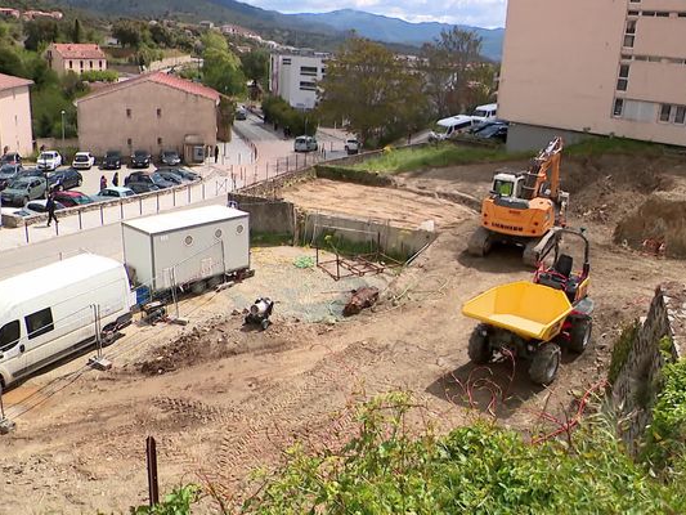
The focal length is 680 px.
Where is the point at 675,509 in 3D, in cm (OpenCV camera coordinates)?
(249, 189, 515)

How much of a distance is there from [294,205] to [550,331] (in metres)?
15.6

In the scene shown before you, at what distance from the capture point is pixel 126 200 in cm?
3251

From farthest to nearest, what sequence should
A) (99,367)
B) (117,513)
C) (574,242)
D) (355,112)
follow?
(355,112), (574,242), (99,367), (117,513)

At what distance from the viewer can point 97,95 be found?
166ft

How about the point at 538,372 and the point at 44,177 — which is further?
the point at 44,177

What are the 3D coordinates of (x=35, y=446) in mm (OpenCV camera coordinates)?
(-5306, 3252, 11788)

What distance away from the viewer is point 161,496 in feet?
33.3

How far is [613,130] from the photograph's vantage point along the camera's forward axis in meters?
33.6

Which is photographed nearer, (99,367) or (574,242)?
(99,367)

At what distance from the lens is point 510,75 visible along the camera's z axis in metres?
36.6

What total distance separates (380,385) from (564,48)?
88.1 ft

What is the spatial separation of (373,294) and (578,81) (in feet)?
69.4

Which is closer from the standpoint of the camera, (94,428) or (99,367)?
(94,428)

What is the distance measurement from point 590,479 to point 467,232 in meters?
18.6

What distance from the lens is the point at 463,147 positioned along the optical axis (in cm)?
3750

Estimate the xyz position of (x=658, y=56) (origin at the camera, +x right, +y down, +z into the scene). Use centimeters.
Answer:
(1446, -924, 3147)

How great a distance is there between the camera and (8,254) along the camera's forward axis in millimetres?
24039

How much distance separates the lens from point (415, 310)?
17.1 metres

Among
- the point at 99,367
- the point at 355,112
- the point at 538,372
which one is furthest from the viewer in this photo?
the point at 355,112

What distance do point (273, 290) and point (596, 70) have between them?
21.9 metres

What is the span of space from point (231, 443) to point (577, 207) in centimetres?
2005

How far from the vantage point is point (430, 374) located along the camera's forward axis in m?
13.5
